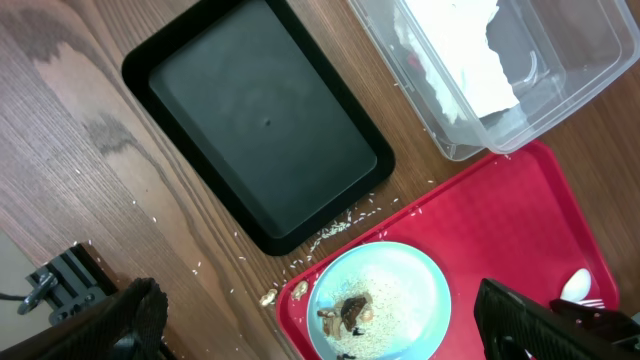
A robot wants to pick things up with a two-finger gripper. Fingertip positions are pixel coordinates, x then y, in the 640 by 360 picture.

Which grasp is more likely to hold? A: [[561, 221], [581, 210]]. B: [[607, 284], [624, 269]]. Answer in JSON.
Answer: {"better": "A", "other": "finger_hits_object"}

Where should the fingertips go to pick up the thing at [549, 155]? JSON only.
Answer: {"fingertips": [[558, 237], [596, 219]]}

